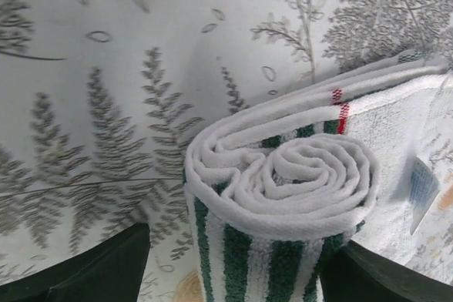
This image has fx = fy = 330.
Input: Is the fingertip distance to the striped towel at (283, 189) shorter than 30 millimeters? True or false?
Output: False
